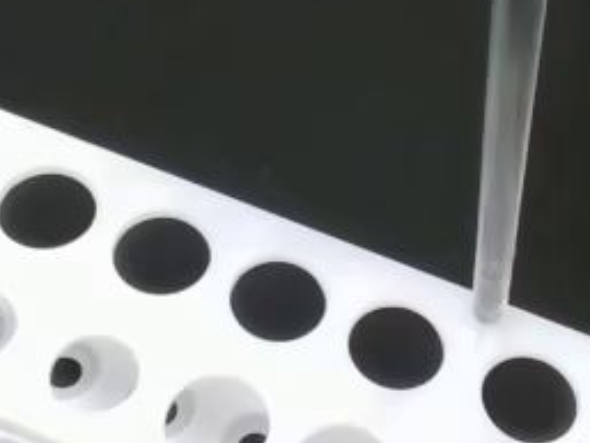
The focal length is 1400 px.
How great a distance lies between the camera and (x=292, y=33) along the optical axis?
489 mm

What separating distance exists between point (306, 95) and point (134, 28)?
2.52 inches

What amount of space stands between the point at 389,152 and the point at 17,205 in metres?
0.120

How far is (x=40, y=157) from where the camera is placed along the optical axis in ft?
1.124

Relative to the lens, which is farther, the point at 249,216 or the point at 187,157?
the point at 187,157

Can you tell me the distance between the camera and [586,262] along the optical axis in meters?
0.449

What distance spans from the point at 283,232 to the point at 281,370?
3.7cm

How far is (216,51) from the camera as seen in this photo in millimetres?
481

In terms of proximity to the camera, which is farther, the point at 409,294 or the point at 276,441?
the point at 409,294

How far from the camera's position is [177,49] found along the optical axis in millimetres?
480

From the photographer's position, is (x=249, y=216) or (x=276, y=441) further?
(x=249, y=216)

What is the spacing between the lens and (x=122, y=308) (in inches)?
12.72

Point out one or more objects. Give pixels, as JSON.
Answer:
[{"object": "glass rod", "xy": [515, 92]}]

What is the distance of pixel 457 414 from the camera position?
31.6 centimetres

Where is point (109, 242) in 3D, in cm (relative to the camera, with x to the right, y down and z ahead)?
(-4.3, 0.5, 33.2)

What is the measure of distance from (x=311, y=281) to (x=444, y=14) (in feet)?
0.408

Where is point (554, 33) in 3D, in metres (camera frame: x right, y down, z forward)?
(0.094, -0.068, 0.500)

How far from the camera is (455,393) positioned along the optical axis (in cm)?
31.9
